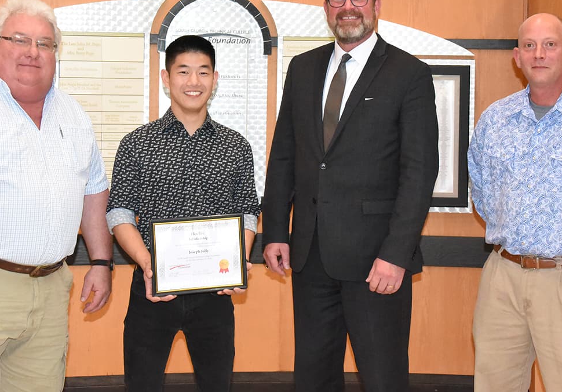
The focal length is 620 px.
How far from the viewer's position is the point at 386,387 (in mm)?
2367

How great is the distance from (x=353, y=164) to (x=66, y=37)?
2.15m

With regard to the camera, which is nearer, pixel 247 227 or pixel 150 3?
pixel 247 227

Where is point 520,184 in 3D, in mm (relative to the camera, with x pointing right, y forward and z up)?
(1012, 2651, 51)

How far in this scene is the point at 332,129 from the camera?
7.94 ft

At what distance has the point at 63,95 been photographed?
2482 millimetres

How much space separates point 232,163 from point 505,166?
119cm

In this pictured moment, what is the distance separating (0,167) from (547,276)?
2.18 m

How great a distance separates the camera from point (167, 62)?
8.36 ft

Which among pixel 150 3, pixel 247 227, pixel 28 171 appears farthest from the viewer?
pixel 150 3

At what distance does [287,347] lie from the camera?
12.9 ft

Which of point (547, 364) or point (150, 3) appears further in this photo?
point (150, 3)

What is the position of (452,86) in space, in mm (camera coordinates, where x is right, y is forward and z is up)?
(1049, 3818, 670)

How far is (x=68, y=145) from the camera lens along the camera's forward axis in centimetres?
235

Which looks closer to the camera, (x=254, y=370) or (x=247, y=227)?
(x=247, y=227)

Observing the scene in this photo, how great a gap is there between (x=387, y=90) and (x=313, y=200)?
0.51 metres

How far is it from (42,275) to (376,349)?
4.17 feet

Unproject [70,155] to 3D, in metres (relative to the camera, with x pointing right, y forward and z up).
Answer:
(-0.80, 2.35, 0.16)

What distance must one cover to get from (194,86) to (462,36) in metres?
2.04

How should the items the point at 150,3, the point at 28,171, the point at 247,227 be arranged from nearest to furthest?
1. the point at 28,171
2. the point at 247,227
3. the point at 150,3

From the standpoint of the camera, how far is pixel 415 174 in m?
2.31

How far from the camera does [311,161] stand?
2441 mm

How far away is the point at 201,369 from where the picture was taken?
251 cm
